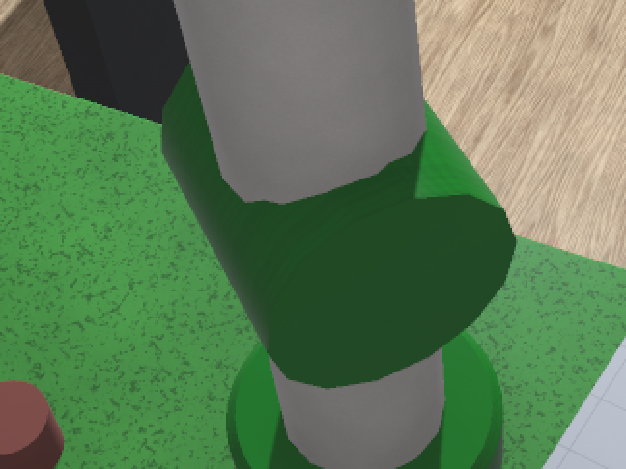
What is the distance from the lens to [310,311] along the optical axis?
0.376m

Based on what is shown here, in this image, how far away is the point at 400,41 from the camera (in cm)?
34.2

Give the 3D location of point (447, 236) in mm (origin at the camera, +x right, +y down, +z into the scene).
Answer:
(37, 1, 378)

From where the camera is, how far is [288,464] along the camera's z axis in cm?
49.4

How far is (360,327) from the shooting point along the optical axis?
15.43 inches

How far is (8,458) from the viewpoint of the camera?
1.719 feet

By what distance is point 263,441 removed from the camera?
1.644 feet

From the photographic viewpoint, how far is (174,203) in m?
0.621

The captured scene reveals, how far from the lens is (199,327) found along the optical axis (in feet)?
1.897

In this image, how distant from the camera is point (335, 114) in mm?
344

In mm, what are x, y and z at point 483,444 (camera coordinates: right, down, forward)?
(60, 74, 491)
